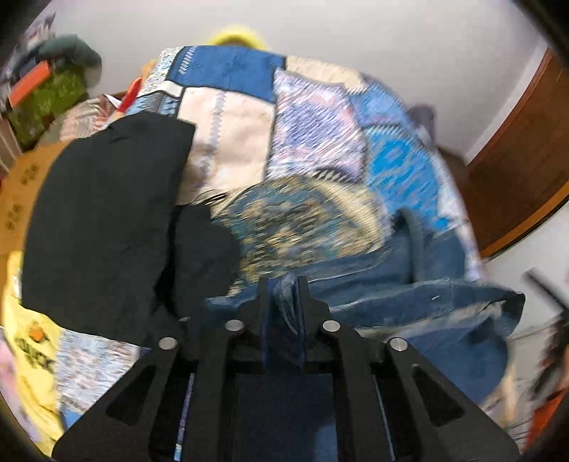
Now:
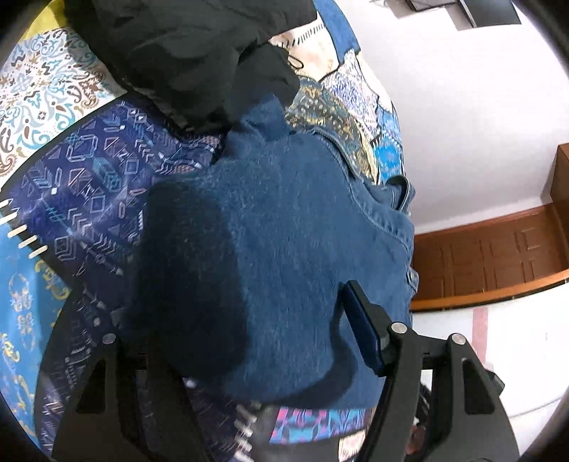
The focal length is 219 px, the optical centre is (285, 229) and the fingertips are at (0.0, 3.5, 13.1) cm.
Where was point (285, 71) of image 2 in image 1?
[207, 246]
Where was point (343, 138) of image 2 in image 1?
[319, 225]
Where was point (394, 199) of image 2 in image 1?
[404, 259]
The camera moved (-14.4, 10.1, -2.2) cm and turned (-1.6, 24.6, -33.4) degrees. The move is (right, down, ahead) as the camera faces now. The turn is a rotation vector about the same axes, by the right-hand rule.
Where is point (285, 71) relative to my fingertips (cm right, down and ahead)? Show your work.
Match in image 1: (207, 246)
Lens distortion: large, but it has little effect on this depth
Corrected for the turn = (207, 246) rotated by (1.6, -24.6, 33.4) degrees = (85, 152)
Shift in x = 85 - 285 = -200 px
Pixels from centre = 85 - 285 = -200 px
Depth = (focal length * move right - pixels from centre * move ahead) / shift = (219 * (-14.4) - (-200) * (-2.2)) / (-200) = (-3153.6 - 440) / (-200) = -3593.6 / (-200) = 18.0 cm
Right of the camera ≈ 0.0 cm
Down from the camera ≈ -16.1 cm
From the fingertips = (right, down, depth) - fingertips = (0.0, -16.1, 18.0) - (0.0, 3.5, 13.1) = (0.0, -19.6, 4.9) cm
If I closed now, would that point be between the fingertips? no
